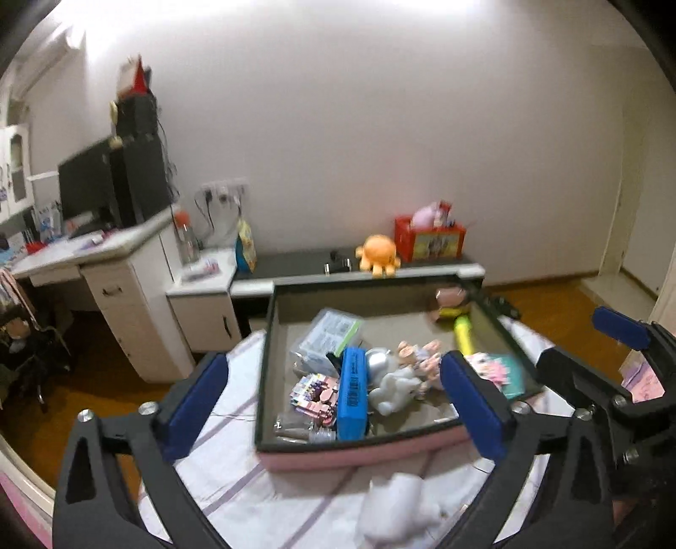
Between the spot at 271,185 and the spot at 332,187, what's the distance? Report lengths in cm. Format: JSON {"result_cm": 29.6}
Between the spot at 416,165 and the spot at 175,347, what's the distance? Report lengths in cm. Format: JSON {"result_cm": 144.0}
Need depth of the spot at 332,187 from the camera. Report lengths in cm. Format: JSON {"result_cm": 120.2}
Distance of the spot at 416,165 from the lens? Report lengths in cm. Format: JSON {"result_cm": 118.6}
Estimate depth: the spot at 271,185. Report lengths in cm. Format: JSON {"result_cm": 116.1}
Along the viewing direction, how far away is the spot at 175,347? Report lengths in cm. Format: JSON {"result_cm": 98.0}
